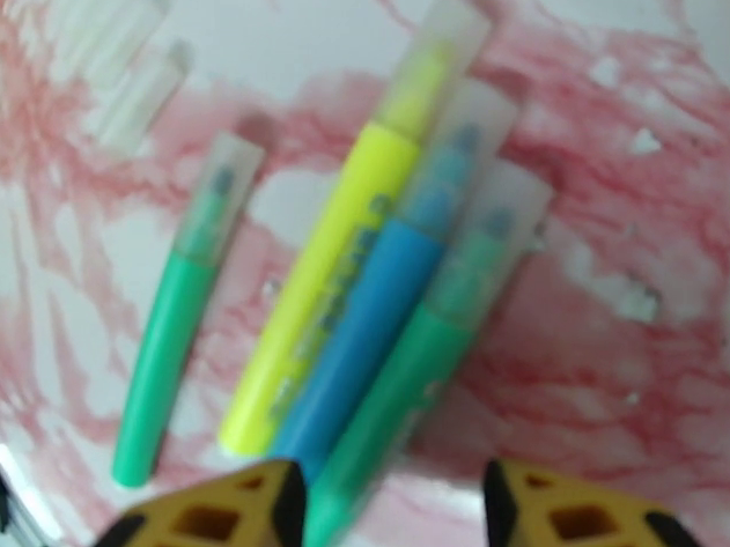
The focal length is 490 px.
**Question:** If a robot sorting these two by position mixed up its rule and ordered them left-to-right instead of right-to-left, which comes first, the yellow pen at (454, 31) or the translucent pen cap at (231, 163)?
**Answer:** The translucent pen cap

**Question:** Slicing the image top to bottom at a point between the translucent pen cap at (231, 163) and the yellow pen at (454, 31), would the yellow pen at (454, 31) be in the right or left half?
**Answer:** Right

